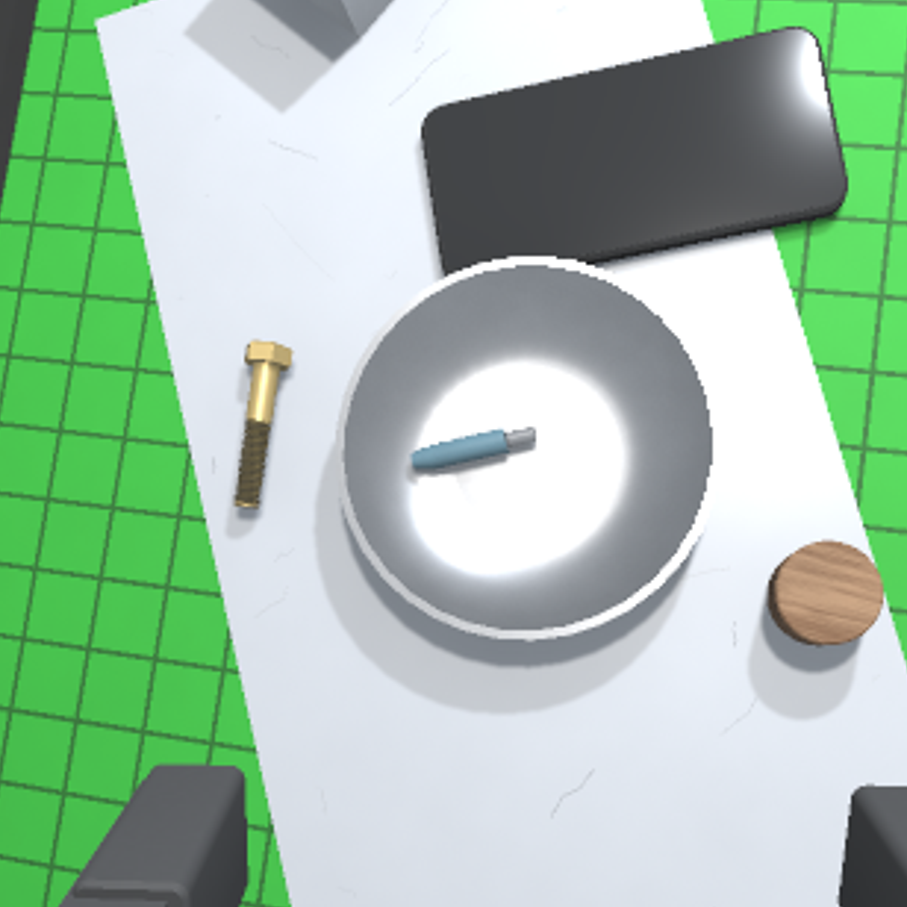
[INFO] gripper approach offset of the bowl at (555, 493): 27 cm
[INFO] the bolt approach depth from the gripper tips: 28 cm
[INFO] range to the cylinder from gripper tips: 25 cm
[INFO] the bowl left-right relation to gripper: Right
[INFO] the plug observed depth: 37 cm
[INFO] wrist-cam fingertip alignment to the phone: Right: 5 cm; up: 9 cm
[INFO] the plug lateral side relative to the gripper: Left
